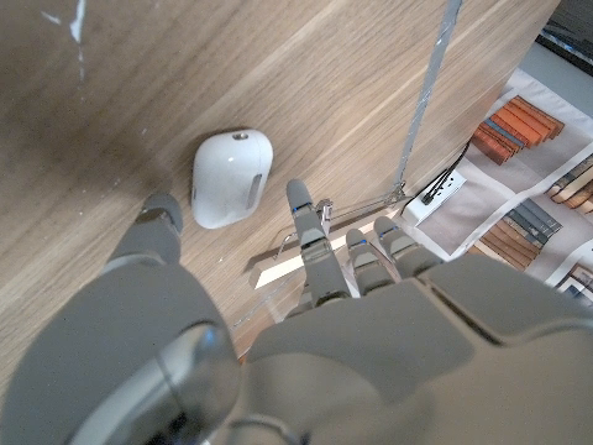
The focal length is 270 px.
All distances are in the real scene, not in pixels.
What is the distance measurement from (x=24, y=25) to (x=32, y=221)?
7.2 centimetres

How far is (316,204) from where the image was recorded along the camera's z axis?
29.6 centimetres

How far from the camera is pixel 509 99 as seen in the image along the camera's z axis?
677 millimetres

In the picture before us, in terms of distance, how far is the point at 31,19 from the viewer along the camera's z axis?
0.074 m

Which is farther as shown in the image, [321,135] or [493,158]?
[493,158]

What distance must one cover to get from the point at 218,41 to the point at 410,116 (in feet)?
0.764

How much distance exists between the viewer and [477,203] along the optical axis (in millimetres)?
667

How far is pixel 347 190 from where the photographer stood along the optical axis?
1.078 ft

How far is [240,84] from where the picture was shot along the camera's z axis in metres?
0.130

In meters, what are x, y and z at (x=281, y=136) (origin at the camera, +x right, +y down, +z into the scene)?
(-0.010, -0.050, 0.176)

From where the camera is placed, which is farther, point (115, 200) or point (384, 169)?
point (384, 169)

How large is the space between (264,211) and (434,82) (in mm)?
193

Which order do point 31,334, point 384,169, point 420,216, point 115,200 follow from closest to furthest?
point 115,200, point 31,334, point 384,169, point 420,216

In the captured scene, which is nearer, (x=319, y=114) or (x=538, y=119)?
(x=319, y=114)

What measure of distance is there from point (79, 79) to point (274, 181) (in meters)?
0.133

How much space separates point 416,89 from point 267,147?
17.6cm

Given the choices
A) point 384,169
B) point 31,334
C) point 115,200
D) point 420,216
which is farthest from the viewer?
point 420,216

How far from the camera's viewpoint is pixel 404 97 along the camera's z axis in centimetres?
24.7

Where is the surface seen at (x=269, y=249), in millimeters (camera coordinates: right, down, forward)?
(-29, 27, 301)

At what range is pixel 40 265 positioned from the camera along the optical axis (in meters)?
0.129

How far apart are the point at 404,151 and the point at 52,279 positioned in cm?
36.2

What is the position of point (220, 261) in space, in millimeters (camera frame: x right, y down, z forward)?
(-69, 33, 247)

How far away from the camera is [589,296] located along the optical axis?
21.69 inches
